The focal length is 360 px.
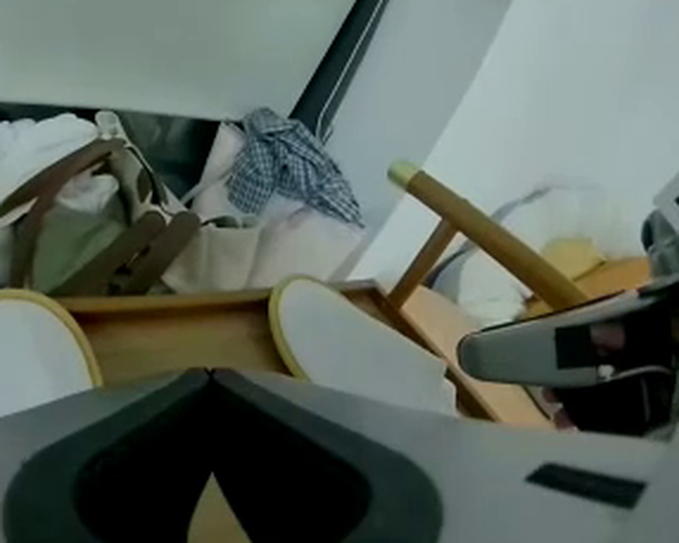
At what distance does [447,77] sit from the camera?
1.850 ft

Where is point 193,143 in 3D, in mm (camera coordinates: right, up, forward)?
(-334, 302, 760)

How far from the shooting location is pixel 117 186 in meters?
0.411

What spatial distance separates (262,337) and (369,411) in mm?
194

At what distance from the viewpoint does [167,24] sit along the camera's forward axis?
1.360 feet

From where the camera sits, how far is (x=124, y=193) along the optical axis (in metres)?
0.430

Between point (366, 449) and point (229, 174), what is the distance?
630 millimetres

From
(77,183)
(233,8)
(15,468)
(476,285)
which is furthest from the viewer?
(476,285)

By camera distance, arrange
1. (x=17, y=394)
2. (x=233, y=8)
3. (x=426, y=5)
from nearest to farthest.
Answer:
1. (x=17, y=394)
2. (x=233, y=8)
3. (x=426, y=5)

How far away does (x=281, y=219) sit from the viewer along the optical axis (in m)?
0.611

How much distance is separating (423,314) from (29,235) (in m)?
0.792

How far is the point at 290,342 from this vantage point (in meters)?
0.270

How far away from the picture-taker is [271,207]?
619 millimetres

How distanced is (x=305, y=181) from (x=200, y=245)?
221mm

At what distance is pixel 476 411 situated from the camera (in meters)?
0.334

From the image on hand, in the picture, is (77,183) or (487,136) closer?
(77,183)

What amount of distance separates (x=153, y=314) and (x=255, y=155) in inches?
17.28

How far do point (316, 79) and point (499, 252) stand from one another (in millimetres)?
577

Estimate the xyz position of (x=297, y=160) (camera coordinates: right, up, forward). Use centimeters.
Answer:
(-6.4, 18.6, 58.7)

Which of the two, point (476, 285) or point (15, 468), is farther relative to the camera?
point (476, 285)

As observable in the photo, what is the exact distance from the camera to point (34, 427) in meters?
0.060

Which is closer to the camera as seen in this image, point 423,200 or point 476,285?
point 423,200

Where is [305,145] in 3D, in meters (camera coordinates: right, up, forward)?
(-0.052, 0.216, 0.600)
